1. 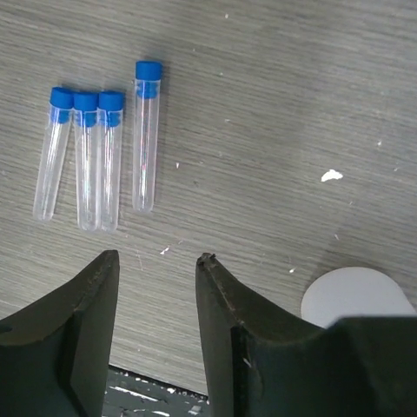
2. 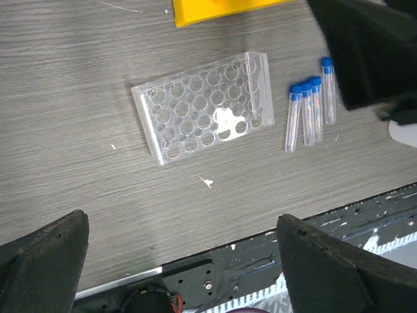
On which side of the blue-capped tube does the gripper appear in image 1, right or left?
right
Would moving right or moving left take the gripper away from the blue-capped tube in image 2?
left
